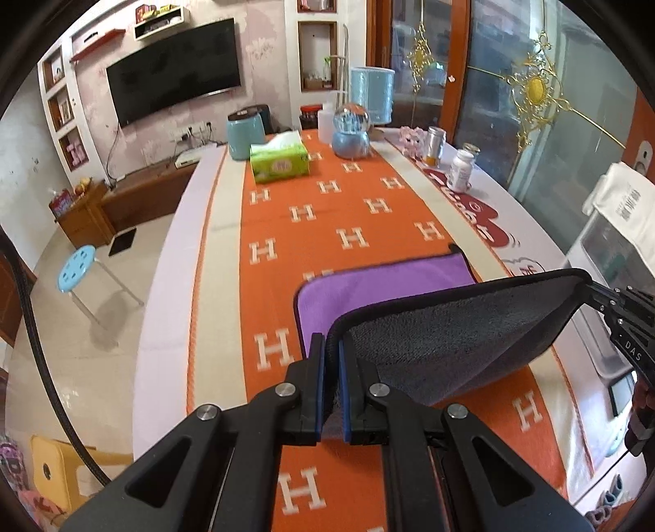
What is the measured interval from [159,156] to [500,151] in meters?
2.382

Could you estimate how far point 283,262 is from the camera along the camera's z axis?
15.23 inches

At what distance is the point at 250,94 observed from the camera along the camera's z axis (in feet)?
5.059

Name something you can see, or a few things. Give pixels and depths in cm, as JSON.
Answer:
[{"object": "towel", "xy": [442, 327], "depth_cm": 12.8}, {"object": "tissue box", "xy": [279, 162], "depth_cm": 52.0}, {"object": "orange runner", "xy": [356, 212], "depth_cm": 46.6}, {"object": "snow globe", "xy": [351, 132], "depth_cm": 57.4}, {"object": "white pill bottle", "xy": [462, 169], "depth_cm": 48.2}]

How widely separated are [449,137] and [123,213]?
7.682ft

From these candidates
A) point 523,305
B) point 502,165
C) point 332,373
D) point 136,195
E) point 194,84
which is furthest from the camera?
point 136,195

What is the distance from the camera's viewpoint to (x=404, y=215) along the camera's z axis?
1.517 feet

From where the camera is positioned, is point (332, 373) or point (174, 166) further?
point (174, 166)

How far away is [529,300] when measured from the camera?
13.9 cm

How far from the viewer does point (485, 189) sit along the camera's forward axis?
1.831 feet

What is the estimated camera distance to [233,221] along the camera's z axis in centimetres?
45.6

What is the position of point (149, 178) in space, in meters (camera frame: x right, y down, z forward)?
(-1.390, -0.777, 1.508)

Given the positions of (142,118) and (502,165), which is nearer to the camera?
(502,165)

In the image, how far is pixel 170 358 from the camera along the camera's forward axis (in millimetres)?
281

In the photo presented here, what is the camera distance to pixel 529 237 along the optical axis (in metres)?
0.438

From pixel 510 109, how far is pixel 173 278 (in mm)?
936

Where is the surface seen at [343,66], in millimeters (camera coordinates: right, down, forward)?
(130, -1603, 1407)

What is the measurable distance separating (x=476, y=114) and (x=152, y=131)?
7.410ft
